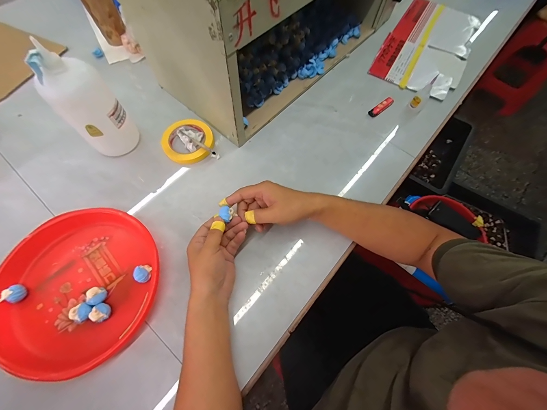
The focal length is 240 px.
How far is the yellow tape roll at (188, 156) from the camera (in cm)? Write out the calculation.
Endpoints: (161, 141), (214, 141)
True span ≈ 11.7 cm
Span in pixels = 214 - 161 = 53 px
Distance from the camera = focal length · true span / span in pixels = 240 · 11.7 / 53 = 53.0 cm
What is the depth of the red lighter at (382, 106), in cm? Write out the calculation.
Endpoints: (369, 115), (392, 98)
True span ≈ 7.1 cm
Span in pixels = √((392 - 369)² + (115 - 98)²) = 29 px
Distance from the camera = focal length · true span / span in pixels = 240 · 7.1 / 29 = 58.8 cm
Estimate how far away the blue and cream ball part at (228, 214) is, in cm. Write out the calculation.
Endpoints: (218, 214), (236, 214)
True span ≈ 3.1 cm
Span in pixels = 236 - 218 = 18 px
Distance from the camera = focal length · true span / span in pixels = 240 · 3.1 / 18 = 41.3 cm
